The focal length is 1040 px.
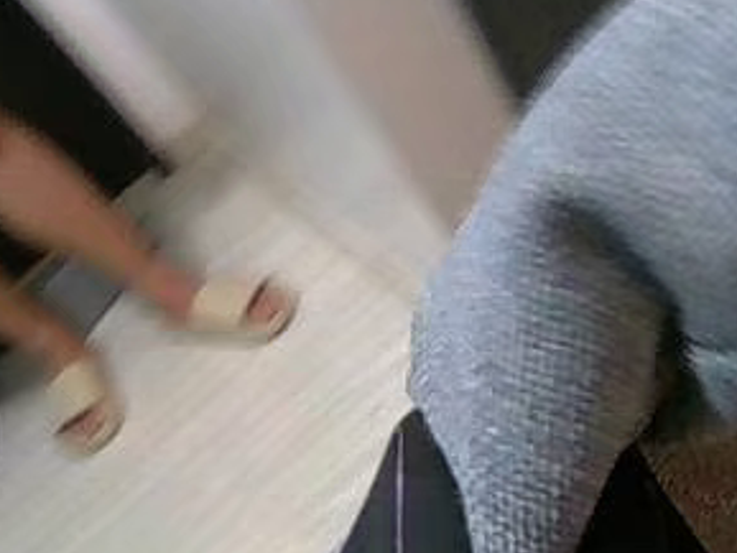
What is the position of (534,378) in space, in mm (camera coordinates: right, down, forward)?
(12, 7, 75)

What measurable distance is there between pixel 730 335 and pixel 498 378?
0.057 feet

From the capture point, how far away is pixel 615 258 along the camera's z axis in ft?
0.244

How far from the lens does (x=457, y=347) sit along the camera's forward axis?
0.081 meters

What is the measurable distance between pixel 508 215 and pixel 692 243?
14 millimetres

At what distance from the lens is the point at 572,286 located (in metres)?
0.075

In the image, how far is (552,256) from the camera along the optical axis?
75 millimetres

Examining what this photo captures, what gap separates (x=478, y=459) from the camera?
77 mm

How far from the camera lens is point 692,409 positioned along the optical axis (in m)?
0.084

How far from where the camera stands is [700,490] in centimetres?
9.3

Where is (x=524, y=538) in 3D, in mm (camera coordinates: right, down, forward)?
(11, 19, 74)

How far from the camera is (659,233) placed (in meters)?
0.073

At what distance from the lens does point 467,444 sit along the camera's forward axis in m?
0.078

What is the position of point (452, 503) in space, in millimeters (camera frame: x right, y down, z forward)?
(7, 17, 79)

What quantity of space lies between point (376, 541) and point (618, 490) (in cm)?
1.9
